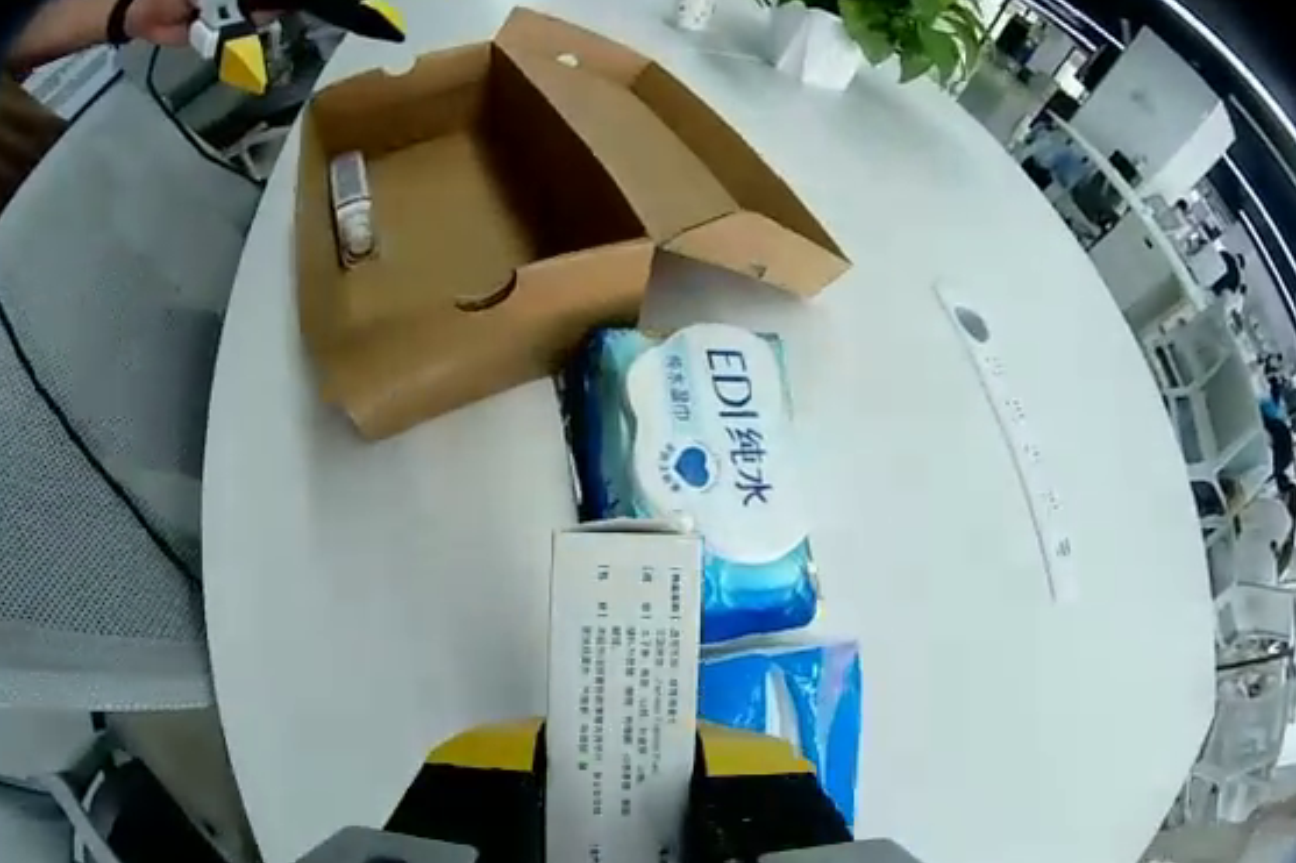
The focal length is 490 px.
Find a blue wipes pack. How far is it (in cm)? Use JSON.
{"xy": [678, 419], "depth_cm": 19.1}
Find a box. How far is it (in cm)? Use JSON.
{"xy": [538, 157], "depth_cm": 27.0}
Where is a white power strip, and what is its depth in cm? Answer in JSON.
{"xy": [994, 359], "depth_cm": 32.7}
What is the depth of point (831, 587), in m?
0.246
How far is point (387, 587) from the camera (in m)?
0.218
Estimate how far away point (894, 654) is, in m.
0.239
